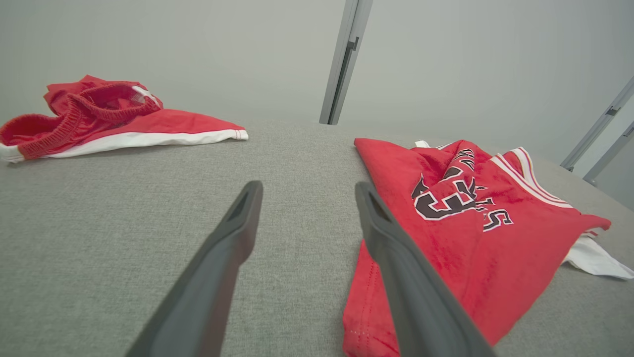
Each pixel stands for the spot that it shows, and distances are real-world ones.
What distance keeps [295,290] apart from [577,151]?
133.0 cm

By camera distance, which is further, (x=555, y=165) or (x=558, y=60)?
(x=558, y=60)

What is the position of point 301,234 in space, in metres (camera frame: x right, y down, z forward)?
(-0.014, 0.060, 0.230)

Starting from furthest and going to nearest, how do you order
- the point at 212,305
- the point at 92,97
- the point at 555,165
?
the point at 555,165
the point at 92,97
the point at 212,305

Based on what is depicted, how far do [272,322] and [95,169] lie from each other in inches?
9.91

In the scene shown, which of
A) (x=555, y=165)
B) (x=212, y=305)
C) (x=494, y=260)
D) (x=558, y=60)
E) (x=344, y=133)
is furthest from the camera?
(x=558, y=60)

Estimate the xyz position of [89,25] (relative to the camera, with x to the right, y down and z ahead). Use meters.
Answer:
(-0.558, -0.361, 0.558)

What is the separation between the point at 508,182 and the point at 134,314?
44.9cm

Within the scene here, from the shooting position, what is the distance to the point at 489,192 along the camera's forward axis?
32.6 cm

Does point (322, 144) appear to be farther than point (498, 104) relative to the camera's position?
No

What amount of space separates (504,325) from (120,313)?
11.18 inches

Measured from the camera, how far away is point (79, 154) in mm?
264

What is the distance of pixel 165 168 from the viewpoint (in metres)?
0.270

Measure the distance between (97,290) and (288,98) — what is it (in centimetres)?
64.1

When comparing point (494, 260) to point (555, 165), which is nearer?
point (494, 260)

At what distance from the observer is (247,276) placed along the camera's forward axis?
0.189 meters

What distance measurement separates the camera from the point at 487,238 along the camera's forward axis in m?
0.263

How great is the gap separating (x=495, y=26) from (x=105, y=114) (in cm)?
91.5

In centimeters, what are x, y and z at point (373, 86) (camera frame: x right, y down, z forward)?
(17.5, -26.0, 73.5)

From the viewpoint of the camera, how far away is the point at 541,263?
0.232 metres

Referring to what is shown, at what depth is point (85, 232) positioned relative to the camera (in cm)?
19.3

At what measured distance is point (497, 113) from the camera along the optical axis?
32.17 inches

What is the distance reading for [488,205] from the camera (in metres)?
0.317
